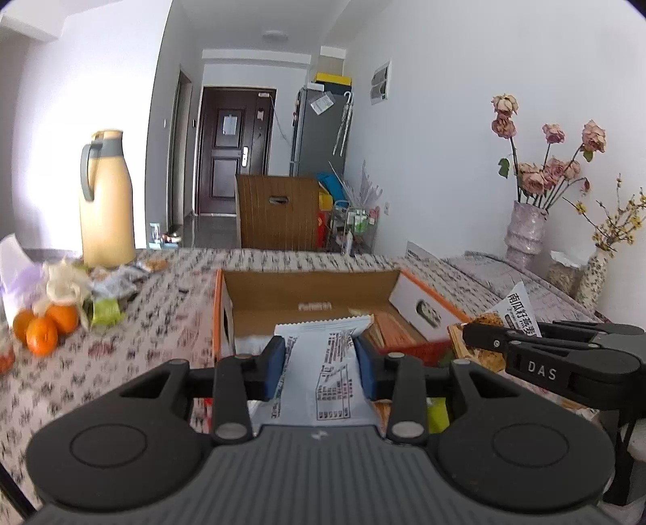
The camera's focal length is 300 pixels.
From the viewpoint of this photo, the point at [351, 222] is 2246mm away.
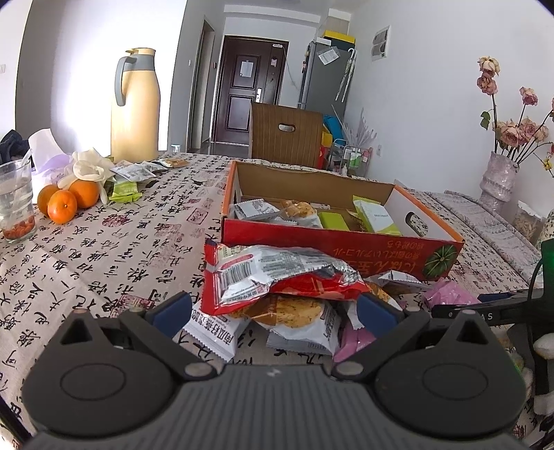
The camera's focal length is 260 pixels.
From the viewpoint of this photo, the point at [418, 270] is 309mm away.
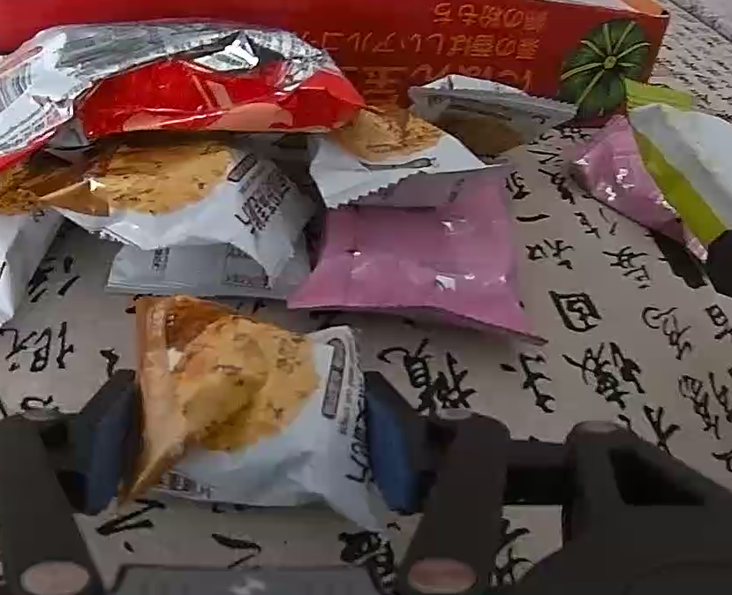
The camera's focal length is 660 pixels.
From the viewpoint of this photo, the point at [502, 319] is 194mm away.
